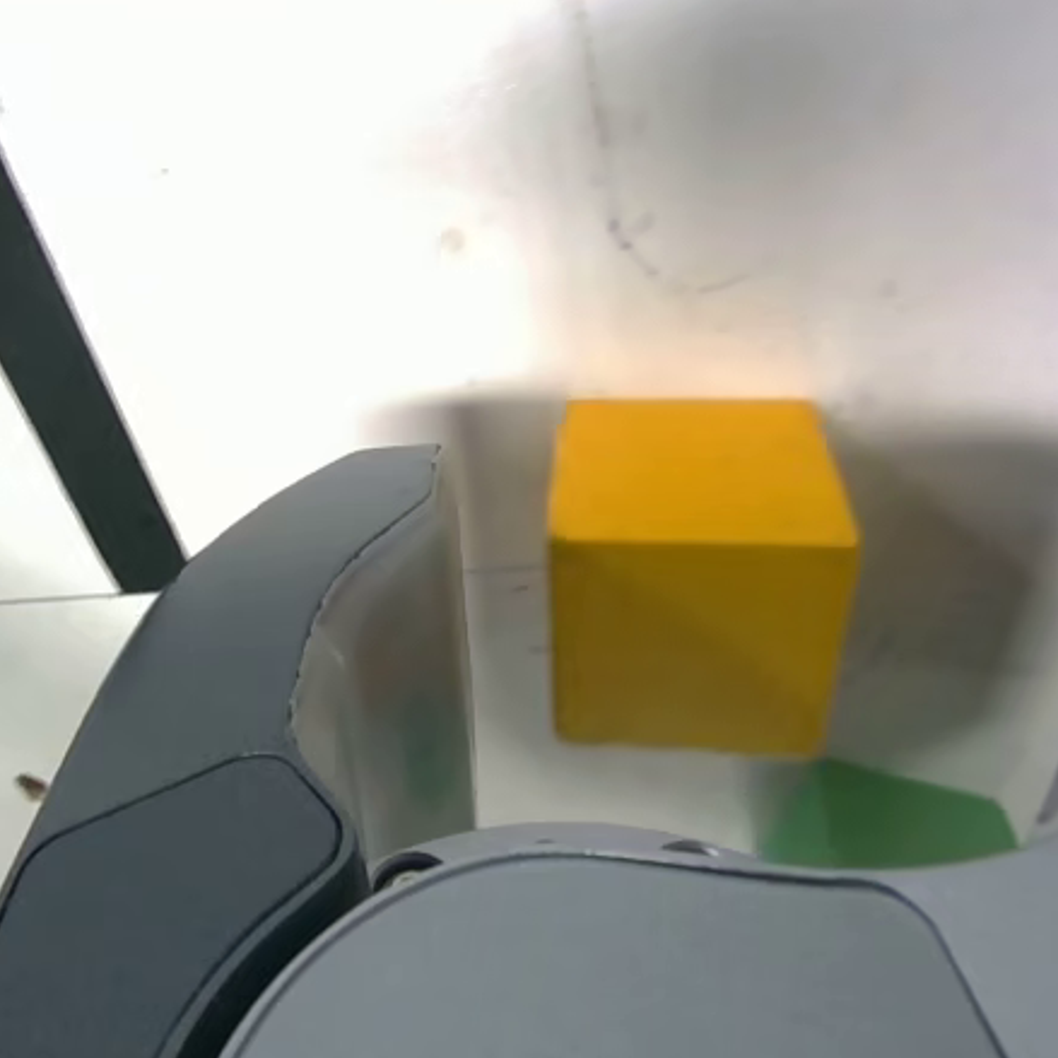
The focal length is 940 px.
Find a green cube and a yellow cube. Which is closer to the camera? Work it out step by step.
Green cube: pixel (885, 820), depth: about 18.8 cm
Yellow cube: pixel (702, 565), depth: about 12.1 cm
Depths: 12.1 < 18.8
Answer: yellow cube
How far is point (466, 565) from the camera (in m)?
0.180
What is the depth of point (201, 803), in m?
0.072
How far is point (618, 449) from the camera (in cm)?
14.0
